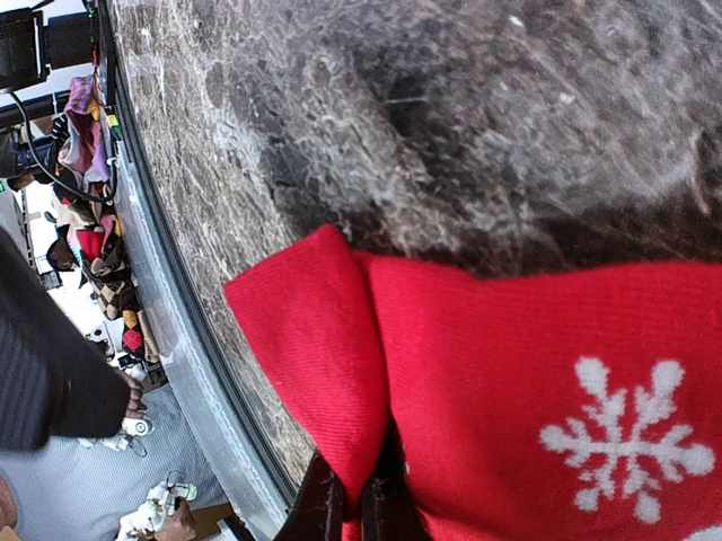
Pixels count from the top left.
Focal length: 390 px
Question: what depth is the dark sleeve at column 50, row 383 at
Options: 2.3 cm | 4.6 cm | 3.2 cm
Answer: 4.6 cm

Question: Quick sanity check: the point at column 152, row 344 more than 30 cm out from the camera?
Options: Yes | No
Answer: Yes

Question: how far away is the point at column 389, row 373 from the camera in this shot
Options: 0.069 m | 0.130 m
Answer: 0.069 m

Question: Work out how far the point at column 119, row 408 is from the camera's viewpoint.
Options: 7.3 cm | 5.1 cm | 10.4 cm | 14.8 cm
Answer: 7.3 cm

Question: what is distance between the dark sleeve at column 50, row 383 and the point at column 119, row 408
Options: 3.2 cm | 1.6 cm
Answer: 3.2 cm

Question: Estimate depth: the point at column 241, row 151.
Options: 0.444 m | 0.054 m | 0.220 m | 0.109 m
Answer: 0.109 m

